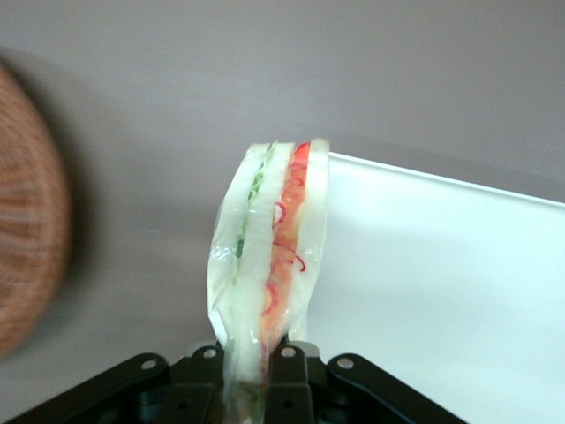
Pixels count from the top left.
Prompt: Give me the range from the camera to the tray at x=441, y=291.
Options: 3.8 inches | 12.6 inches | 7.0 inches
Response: 12.6 inches

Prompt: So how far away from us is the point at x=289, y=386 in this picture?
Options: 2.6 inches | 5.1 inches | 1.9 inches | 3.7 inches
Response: 3.7 inches

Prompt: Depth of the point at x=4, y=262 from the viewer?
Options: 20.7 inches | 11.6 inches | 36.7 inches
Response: 11.6 inches

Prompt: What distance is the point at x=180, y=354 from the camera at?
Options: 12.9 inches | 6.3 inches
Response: 12.9 inches

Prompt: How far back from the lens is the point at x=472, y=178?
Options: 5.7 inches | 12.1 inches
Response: 12.1 inches

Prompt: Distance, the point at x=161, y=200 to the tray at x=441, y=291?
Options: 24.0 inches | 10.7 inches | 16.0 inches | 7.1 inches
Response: 10.7 inches

